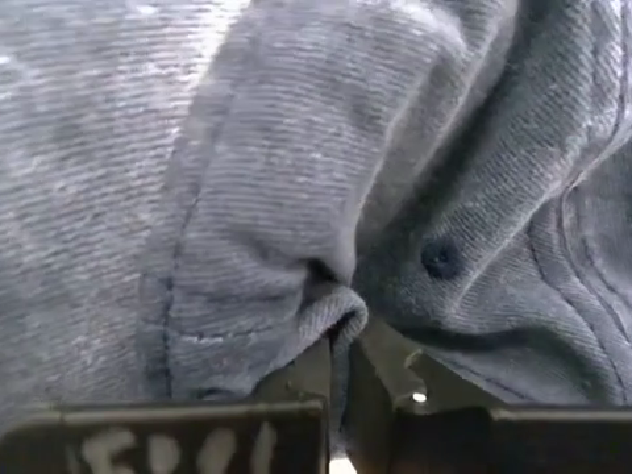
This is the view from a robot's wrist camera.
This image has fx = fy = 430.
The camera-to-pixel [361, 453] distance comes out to 7.8 cm.
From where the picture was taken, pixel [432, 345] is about 11.5 cm away.
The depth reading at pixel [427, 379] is 6.5 cm.
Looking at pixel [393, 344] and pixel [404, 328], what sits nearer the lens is pixel [393, 344].
